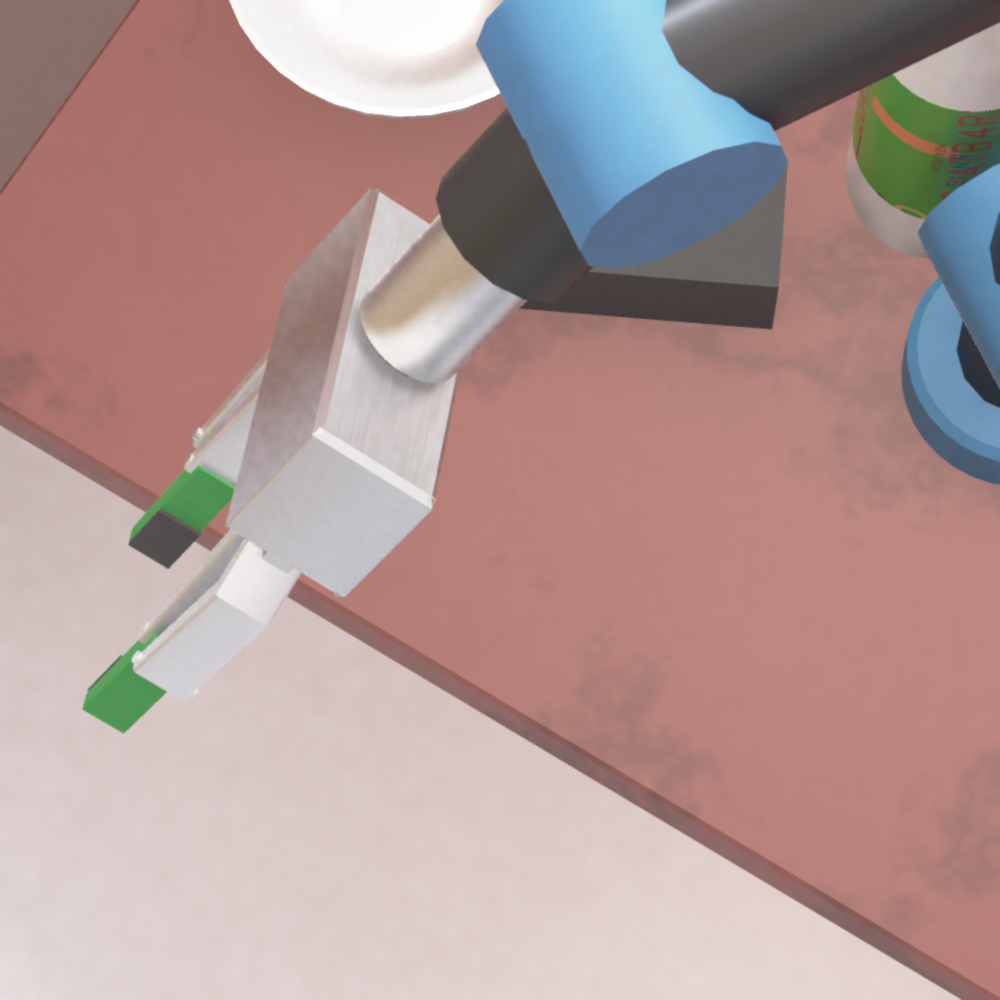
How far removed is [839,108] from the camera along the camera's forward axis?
1.814m

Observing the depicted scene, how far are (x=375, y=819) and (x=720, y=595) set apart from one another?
79.6 centimetres

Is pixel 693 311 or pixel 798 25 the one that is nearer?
pixel 798 25

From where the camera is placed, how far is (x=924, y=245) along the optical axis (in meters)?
1.675

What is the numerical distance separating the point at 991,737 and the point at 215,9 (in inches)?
18.05

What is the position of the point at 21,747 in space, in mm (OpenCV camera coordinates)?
(-284, 147, 2523)

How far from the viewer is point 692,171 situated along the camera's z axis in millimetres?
1340

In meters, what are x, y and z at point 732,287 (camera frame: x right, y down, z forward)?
(0.095, -0.087, 1.741)

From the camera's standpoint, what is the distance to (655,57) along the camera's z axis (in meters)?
1.342

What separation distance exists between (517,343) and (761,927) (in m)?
0.787

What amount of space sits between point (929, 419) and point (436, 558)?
21.0cm

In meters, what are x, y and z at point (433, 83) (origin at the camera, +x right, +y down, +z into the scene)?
(-0.028, -0.177, 1.809)

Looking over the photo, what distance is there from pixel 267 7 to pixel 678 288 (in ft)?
0.723

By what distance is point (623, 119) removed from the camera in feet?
4.387

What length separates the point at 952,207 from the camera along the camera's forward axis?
1.652 metres

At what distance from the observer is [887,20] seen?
1331 mm

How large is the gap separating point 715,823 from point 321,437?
0.378 m

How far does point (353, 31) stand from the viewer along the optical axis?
1822 mm

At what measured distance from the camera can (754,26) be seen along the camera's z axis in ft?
4.385

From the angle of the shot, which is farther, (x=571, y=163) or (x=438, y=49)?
(x=438, y=49)
